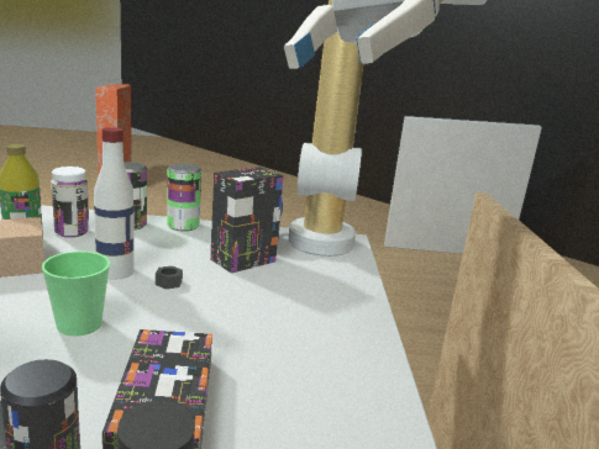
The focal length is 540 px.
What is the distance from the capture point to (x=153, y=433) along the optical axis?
0.200 m

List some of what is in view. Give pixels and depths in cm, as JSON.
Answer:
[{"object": "nut", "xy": [168, 276], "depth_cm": 79.3}, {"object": "cup", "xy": [77, 294], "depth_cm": 62.3}, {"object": "bottle", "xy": [19, 186], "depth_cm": 84.0}]

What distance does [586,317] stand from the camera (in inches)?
27.16

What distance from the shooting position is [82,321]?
0.644m

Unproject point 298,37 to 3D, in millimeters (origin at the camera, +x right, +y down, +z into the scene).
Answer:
(-2, -153, 440)

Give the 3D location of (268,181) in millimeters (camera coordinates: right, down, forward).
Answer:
(-52, -69, 868)

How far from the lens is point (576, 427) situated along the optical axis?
2.259ft

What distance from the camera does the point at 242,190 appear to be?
83.6 centimetres

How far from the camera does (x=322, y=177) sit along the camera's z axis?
0.950 metres

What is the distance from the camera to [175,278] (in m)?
0.799

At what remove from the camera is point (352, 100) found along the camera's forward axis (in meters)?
0.951
